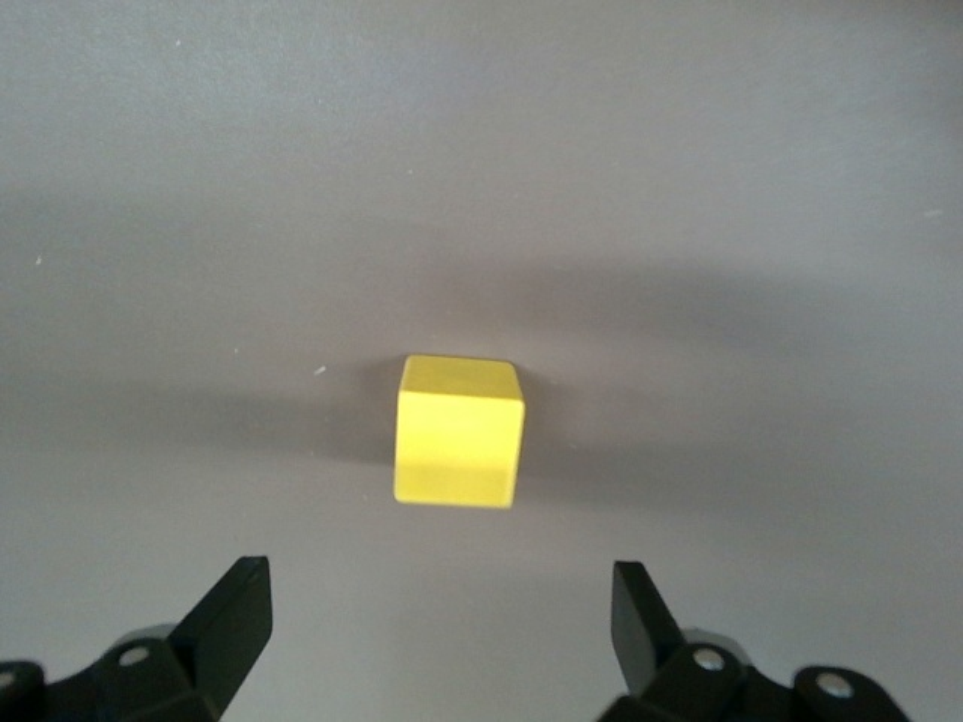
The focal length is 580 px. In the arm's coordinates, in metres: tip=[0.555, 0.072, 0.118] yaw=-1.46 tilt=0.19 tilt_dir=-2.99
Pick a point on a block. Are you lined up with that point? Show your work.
Block: at (459, 430)
Going straight down, the gripper lands at: (454, 459)
Offset right in the image ≈ 0.002 m
Offset up in the image ≈ 0.012 m
Image right, in the arm's axes = (cos(yaw), sin(yaw)) = (cos(-1.46), sin(-1.46)) = (0.111, -0.994)
Image up, in the arm's axes = (-sin(yaw), cos(yaw)) = (0.994, 0.111)
Move = offset right * image right + offset up * image up = 0.002 * (0.111, -0.994) + 0.012 * (0.994, 0.111) = (0.012, -0.001) m
Goal = tip + move = (0.555, 0.072) + (0.012, -0.001) = (0.567, 0.071) m
Length of the move = sqrt(0.012^2 + (-0.001)^2) = 0.012 m
Lined up (within 0.02 m)? 0.012 < 0.02, so yes
